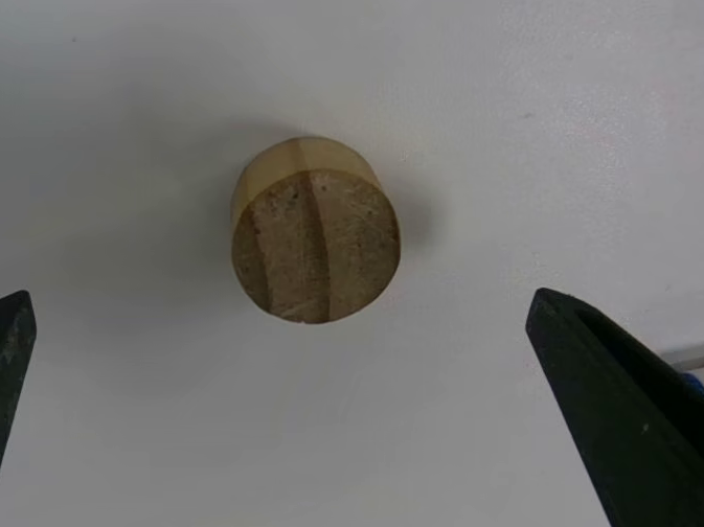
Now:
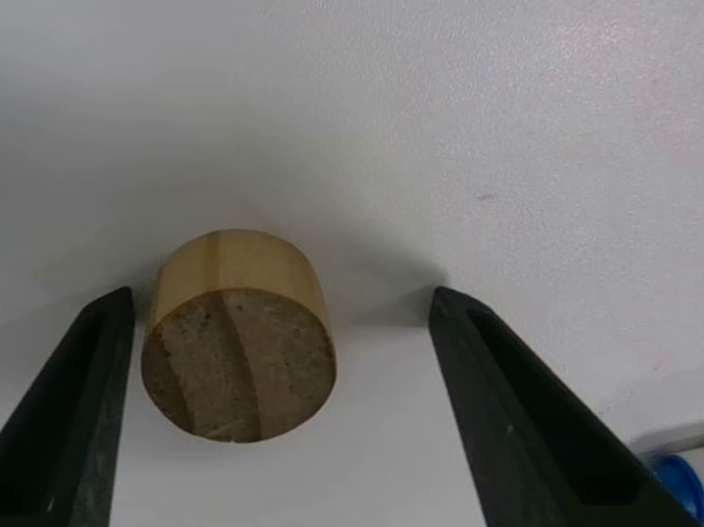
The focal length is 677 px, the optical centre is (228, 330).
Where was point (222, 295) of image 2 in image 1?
[309, 176]
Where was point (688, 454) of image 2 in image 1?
[697, 371]
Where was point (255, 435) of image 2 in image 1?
[324, 316]
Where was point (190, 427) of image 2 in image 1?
[268, 306]
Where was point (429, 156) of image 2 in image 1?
[482, 77]
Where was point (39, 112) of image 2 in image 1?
[152, 22]
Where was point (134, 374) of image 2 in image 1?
[208, 275]
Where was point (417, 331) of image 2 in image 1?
[462, 243]
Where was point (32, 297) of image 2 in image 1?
[126, 196]
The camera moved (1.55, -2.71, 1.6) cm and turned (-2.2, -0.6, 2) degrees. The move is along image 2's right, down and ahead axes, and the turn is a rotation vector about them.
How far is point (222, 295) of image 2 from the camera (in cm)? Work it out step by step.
Match in image 1: (309, 176)
Lens distortion: small
Without the rotation = (309, 176) rotated by (2.2, 0.6, -2) degrees = (311, 145)
Parallax in y = 145 - 295 = -150 px
Pixels from centre = 145 - 330 = -185 px
Depth = (focal length · move down - pixels from centre · move ahead) / parallax = (677 · (-2.71) - (-185) · 1.6) / (-150) = (-1834.67 - (-296)) / (-150) = -1538.67 / (-150) = 10.3 cm
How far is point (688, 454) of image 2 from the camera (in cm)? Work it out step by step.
Match in image 1: (697, 371)
Lens distortion: small
Without the rotation = (697, 371) rotated by (2.2, 0.6, -2) degrees = (708, 329)
Parallax in y = 329 - 454 = -125 px
Pixels from centre = 329 - 330 = -1 px
Depth = (focal length · move down - pixels from centre · move ahead) / parallax = (677 · (-2.71) - (-1) · 1.6) / (-125) = (-1834.67 - (-1.6)) / (-125) = -1833.07 / (-125) = 14.7 cm
